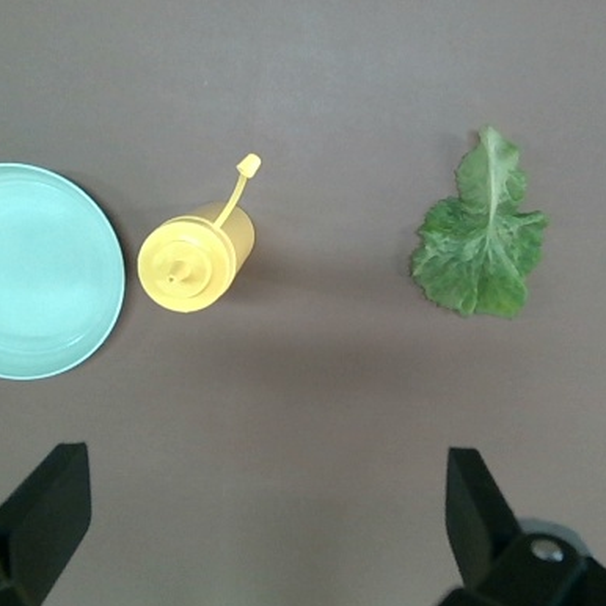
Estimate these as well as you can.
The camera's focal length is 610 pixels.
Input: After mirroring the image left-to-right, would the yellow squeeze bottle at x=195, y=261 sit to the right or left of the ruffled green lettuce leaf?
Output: right
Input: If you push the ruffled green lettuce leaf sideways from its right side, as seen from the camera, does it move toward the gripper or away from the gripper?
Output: toward the gripper
